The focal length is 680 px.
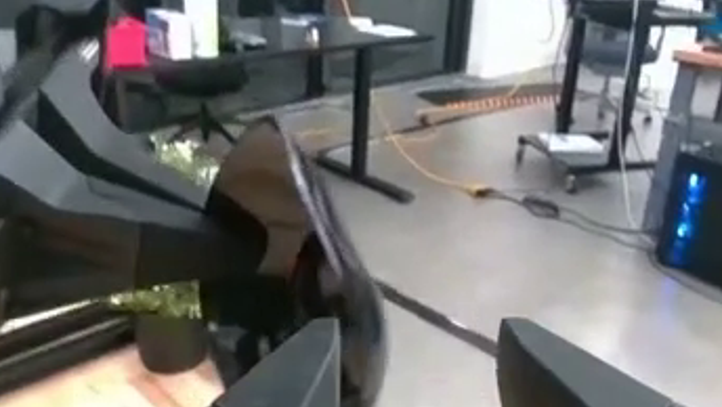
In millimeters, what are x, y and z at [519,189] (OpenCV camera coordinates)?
(824, -68, 3545)

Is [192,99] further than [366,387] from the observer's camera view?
Yes

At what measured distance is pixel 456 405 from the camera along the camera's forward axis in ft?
6.38

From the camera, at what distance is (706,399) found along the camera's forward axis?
2.00m

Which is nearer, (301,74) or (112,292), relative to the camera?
(112,292)

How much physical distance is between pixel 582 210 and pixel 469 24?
2629 mm

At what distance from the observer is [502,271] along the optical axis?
273.2cm

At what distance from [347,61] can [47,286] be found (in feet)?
16.63

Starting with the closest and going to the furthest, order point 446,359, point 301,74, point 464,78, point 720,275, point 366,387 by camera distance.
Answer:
point 366,387 → point 446,359 → point 720,275 → point 301,74 → point 464,78

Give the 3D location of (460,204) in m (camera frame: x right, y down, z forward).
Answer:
(0.494, 0.008, 3.380)

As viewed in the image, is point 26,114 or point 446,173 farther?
point 446,173

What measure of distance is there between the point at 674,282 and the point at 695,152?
0.52 meters

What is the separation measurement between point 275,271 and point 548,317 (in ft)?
7.71

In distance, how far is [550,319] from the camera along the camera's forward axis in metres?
2.40

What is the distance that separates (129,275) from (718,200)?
2.78 meters

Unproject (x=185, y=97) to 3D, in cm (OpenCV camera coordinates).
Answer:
(-95.6, -57.6, 374.8)

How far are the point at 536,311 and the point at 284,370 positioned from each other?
2.47 metres

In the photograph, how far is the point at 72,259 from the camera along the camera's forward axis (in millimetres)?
191

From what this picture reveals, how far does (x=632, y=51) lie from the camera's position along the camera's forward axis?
3.33m

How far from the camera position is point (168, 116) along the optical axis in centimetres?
374.4

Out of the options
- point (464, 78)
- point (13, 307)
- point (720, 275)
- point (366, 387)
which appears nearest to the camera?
point (366, 387)

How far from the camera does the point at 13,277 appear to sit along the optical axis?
0.18m

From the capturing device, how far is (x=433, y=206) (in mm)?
3341
